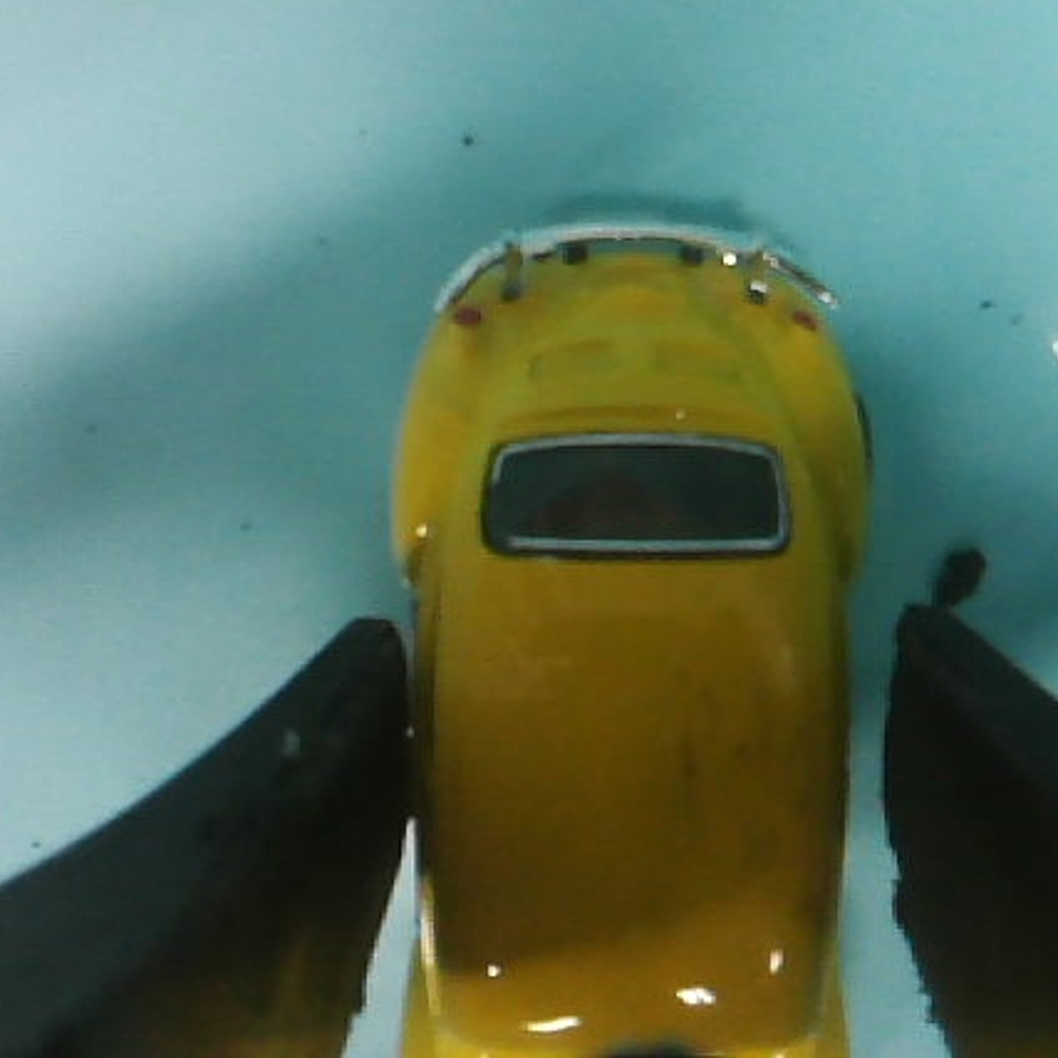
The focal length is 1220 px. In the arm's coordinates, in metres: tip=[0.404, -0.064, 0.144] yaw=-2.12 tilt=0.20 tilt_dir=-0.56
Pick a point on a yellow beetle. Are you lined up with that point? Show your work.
Yellow beetle: at (630, 685)
Spot straight below the gripper: (634, 761)
Offset right in the picture ~ -0.001 m
Offset up in the picture ~ 0.013 m
Picture right, in the arm's axes = (cos(yaw), sin(yaw)) = (cos(-2.12), sin(-2.12)) = (-0.522, -0.853)
Picture up, in the arm's axes = (-sin(yaw), cos(yaw)) = (0.853, -0.522)
Move = offset right * picture right + offset up * picture up = -0.001 * (-0.522, -0.853) + 0.013 * (0.853, -0.522) = (0.012, -0.006) m
New position = tip + move = (0.404, -0.064) + (0.012, -0.006) = (0.416, -0.070) m
Length of the move = sqrt(0.012**2 + (-0.006)**2) = 0.013 m
Lined up (within 0.02 m)? 0.013 < 0.02, so yes
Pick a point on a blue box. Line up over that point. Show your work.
Blue box: at (139, 164)
Spot straight below the gripper: (634, 761)
Offset right in the picture ~ -0.053 m
Offset up in the picture ~ 0.054 m
Picture right, in the arm's axes = (cos(yaw), sin(yaw)) = (cos(-2.12), sin(-2.12)) = (-0.522, -0.853)
Picture up, in the arm's axes = (-sin(yaw), cos(yaw)) = (0.853, -0.522)
Move = offset right * picture right + offset up * picture up = -0.053 * (-0.522, -0.853) + 0.054 * (0.853, -0.522) = (0.074, 0.017) m
New position = tip + move = (0.404, -0.064) + (0.074, 0.017) = (0.478, -0.047) m
Length of the move = sqrt(0.074**2 + 0.017**2) = 0.076 m
Lined up already (within 0.02 m)? 0.076 >= 0.02, so no
